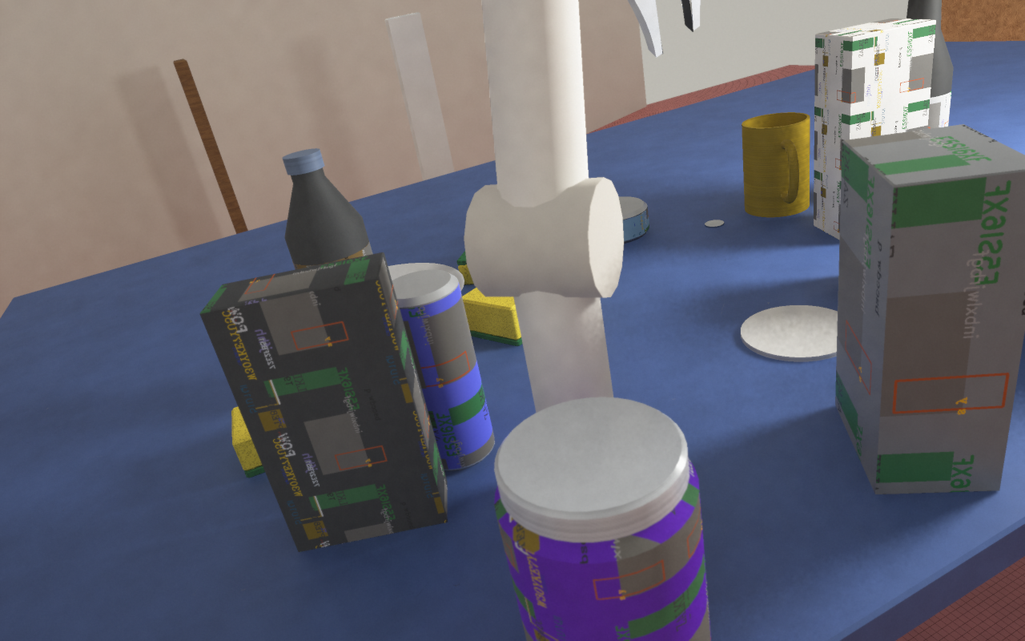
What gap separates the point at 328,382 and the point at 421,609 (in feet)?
0.44

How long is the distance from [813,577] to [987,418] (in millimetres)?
124

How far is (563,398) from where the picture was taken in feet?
1.24

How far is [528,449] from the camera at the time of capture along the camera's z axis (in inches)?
11.43

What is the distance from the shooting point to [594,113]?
511.0cm

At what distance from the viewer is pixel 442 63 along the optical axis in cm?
397.4

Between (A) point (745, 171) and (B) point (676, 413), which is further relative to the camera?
(A) point (745, 171)

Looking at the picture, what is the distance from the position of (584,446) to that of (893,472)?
0.21 m

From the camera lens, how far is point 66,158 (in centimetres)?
268.0

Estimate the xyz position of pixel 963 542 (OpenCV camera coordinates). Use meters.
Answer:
(0.231, 0.114, 0.356)

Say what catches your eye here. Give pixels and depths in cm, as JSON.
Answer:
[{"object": "mug", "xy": [776, 164], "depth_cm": 78.2}, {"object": "jar", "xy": [603, 524], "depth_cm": 25.1}]

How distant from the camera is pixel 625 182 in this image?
1.05m

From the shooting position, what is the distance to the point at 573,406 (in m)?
0.31

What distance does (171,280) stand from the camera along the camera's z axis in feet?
3.32

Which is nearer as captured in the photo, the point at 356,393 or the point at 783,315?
the point at 356,393

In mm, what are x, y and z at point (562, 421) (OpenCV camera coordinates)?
(22, 44, 304)

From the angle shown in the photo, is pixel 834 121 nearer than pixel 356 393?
No

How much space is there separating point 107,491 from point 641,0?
1.875 feet
